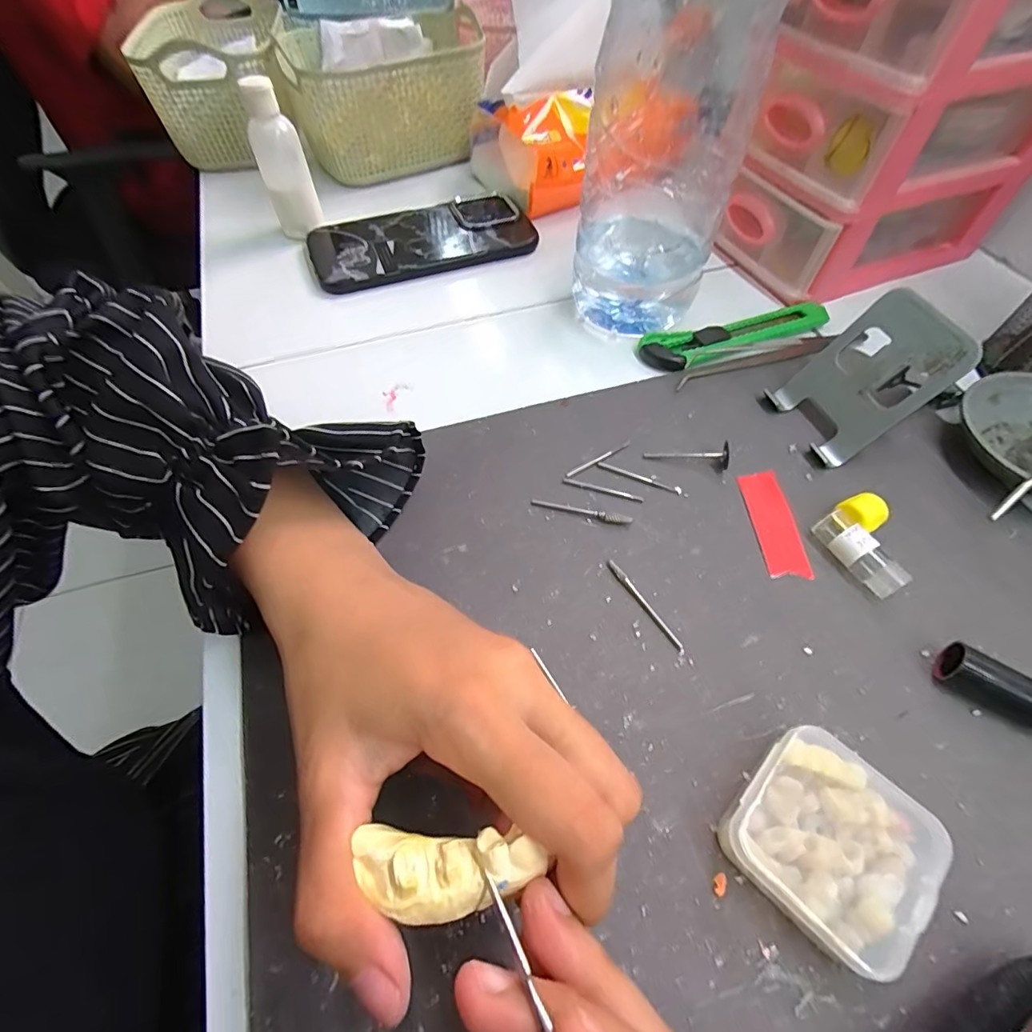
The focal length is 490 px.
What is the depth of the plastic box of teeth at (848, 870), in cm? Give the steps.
Edges: (748, 783), (929, 924)
Actual size parallel to the image plane ≈ 7.9 cm
Apparent size = √((929 − 748)² + (924 − 783)²) = 229 px
Distance from the camera = focal length × actual size / apparent size = 490 × 7.9 / 229 = 16.9 cm
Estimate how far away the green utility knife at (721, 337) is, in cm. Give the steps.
Edges: (639, 357), (829, 318)
Actual size parallel to the image plane ≈ 12.8 cm
Apparent size = √((829 − 639)² + (357 − 318)²) = 194 px
Distance from the camera = focal length × actual size / apparent size = 490 × 12.8 / 194 = 32.3 cm
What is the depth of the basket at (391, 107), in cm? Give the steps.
Edges: (271, 75), (485, 75)
Actual size parallel to the image plane ≈ 19.6 cm
Apparent size = 485 − 271 = 214 px
Distance from the camera = focal length × actual size / apparent size = 490 × 19.6 / 214 = 44.9 cm
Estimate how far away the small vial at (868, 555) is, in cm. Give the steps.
Edges: (824, 516), (897, 592)
Actual size parallel to the image plane ≈ 4.9 cm
Apparent size = √((897 − 824)² + (592 − 516)²) = 105 px
Distance from the camera = focal length × actual size / apparent size = 490 × 4.9 / 105 = 22.9 cm
